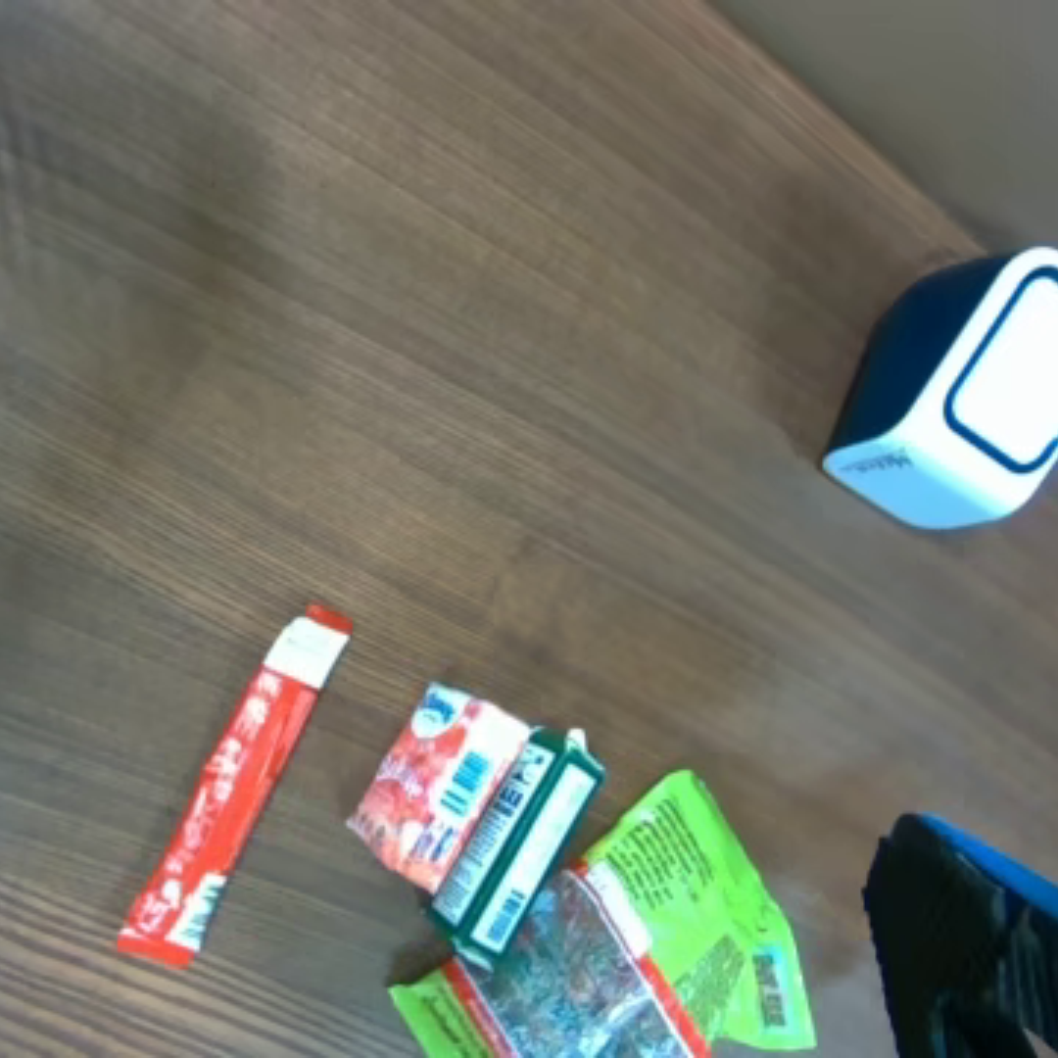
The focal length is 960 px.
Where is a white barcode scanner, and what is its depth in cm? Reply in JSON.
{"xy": [997, 351], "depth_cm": 43.5}
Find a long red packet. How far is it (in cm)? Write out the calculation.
Position in the image: (168, 921)
Edges: (152, 956), (325, 609)
Size in pixels = sqrt((325 - 152)**2 + (956 - 609)**2) = 388 px
Actual size ~ 15.2 cm
Depth = focal length * actual size / size in pixels = 960 * 15.2 / 388 = 37.6 cm
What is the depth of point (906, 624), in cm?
51.5
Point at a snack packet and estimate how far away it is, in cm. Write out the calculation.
Position in the image: (454, 750)
Edges: (386, 866), (483, 702)
Size in pixels = sqrt((483 - 386)**2 + (866 - 702)**2) = 191 px
Actual size ~ 7.3 cm
Depth = focal length * actual size / size in pixels = 960 * 7.3 / 191 = 36.7 cm
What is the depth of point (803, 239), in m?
0.492
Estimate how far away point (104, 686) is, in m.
0.373
